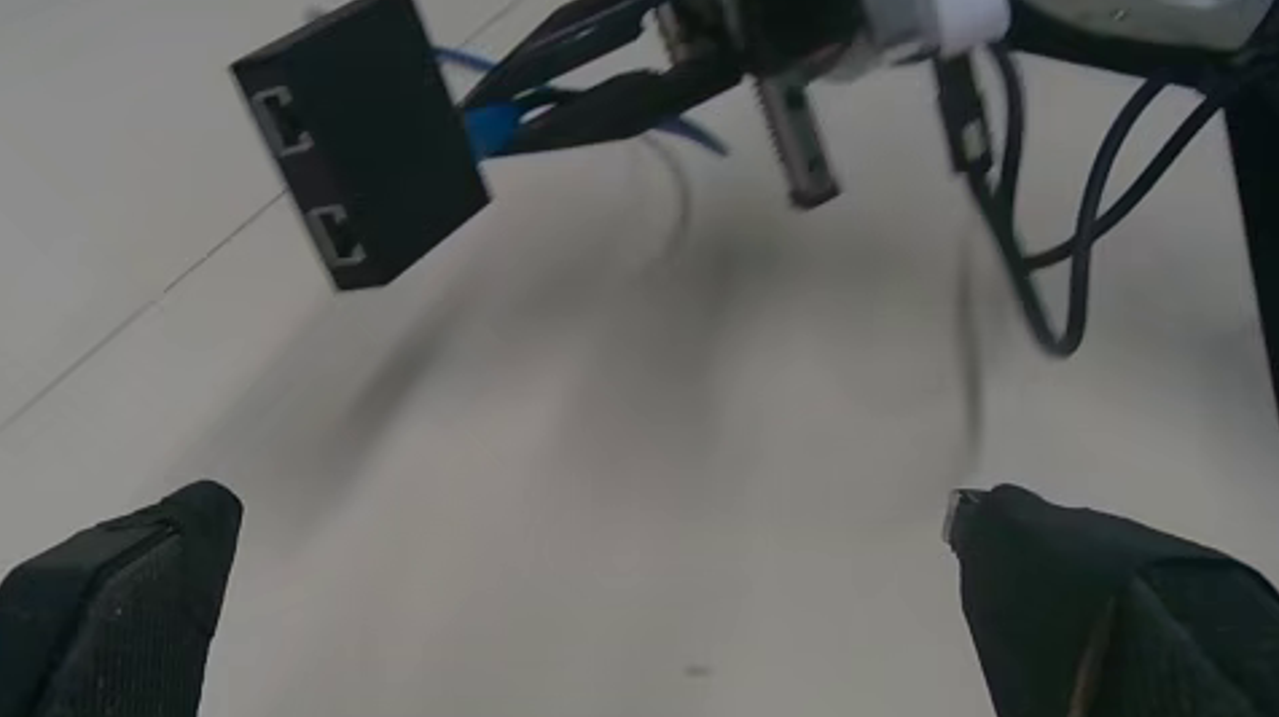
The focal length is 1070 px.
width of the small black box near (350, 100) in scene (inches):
2
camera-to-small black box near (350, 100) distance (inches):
10
